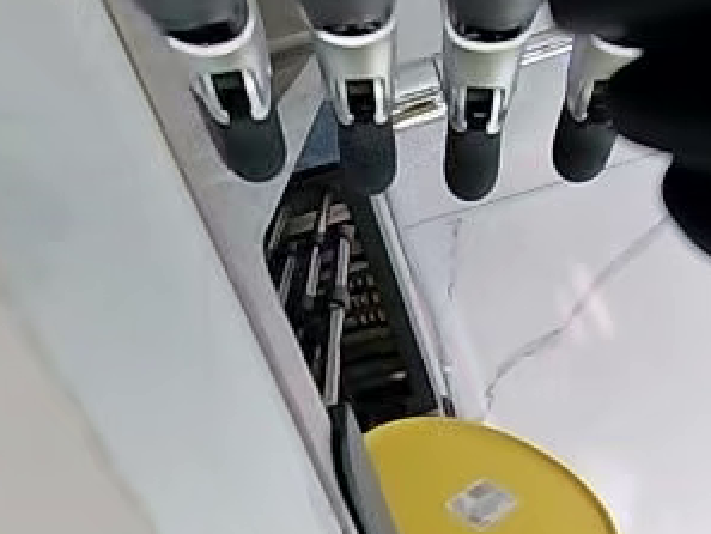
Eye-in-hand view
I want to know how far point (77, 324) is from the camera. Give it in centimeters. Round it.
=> 12 cm
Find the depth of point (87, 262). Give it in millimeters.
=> 128 mm
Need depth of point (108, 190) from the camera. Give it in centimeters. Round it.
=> 14 cm
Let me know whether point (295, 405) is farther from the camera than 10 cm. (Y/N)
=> Y
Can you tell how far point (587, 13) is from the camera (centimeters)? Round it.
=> 6 cm
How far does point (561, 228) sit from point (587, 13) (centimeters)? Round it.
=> 65 cm
